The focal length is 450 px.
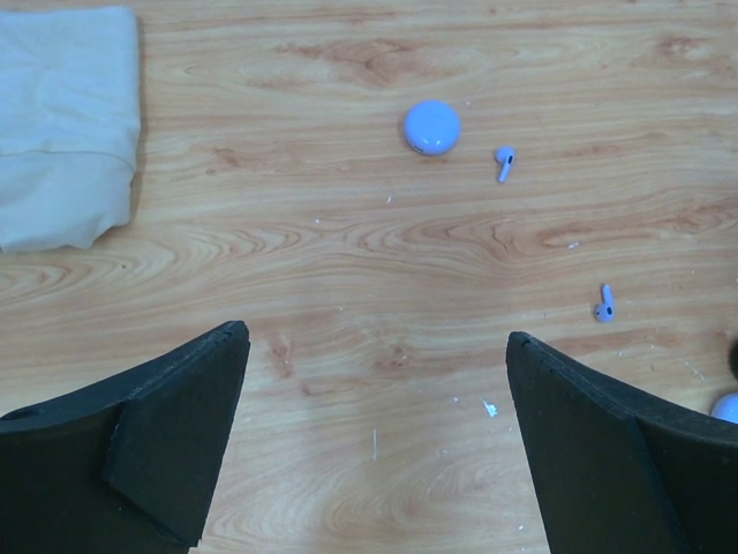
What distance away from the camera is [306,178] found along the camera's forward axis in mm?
393

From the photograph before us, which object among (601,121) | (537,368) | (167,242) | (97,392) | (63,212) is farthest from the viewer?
(601,121)

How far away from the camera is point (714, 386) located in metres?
0.37

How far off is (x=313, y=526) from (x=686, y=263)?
380mm

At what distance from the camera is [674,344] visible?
374 millimetres

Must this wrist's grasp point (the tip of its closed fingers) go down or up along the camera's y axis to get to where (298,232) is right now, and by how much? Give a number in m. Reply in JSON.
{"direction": "up", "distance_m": 0.059}

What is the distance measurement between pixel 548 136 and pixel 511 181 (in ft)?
0.20

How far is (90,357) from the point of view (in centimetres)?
34.4

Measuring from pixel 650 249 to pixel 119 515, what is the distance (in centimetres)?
43.4

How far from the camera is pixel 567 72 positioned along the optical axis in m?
0.44

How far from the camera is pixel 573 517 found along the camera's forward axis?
0.10 metres

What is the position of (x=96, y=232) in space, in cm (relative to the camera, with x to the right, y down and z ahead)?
(-21.5, -3.7, 34.2)

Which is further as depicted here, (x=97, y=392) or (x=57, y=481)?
(x=97, y=392)

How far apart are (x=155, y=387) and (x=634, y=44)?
54.3cm

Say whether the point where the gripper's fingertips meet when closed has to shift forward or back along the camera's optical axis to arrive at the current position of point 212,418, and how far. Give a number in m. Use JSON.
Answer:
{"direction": "back", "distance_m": 0.029}

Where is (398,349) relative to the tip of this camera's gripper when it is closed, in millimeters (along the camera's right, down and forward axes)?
(18, 36, 211)

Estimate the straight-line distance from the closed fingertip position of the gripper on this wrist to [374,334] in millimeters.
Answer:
214

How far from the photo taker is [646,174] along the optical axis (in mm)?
414

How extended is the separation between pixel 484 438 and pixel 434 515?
0.223 feet

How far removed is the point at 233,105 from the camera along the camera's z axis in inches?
16.01

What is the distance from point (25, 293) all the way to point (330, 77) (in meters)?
0.32

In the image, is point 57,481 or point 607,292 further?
point 607,292

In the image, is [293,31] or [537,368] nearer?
[537,368]

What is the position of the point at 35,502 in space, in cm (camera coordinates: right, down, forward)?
(-4.6, 3.0, 6.1)

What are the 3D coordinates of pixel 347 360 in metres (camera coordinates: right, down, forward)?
(-0.022, 0.063, 0.355)

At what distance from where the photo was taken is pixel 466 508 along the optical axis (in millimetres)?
332

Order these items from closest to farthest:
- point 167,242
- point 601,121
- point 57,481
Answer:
point 57,481 < point 167,242 < point 601,121
